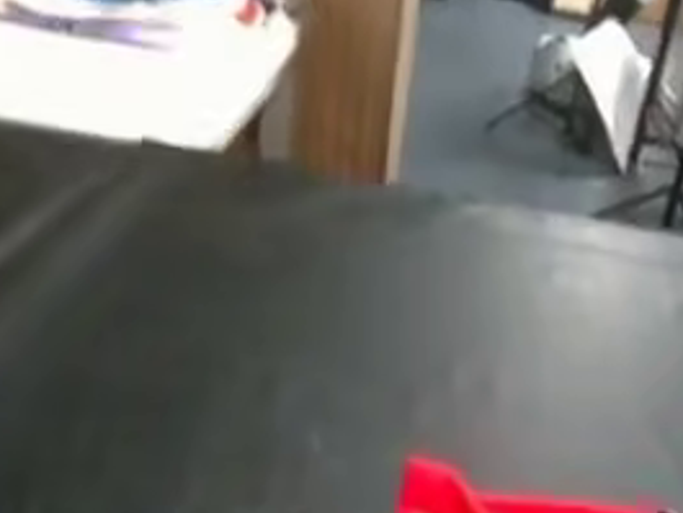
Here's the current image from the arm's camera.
Okay, how far behind pixel (630, 318) does pixel (640, 3) sit (centimetres)? around 315.6cm
depth of pixel (302, 382)
Give it in centimetres. around 39.0cm
How much farther off is pixel (630, 362) than pixel (421, 416) (centimetres)? around 5.8cm
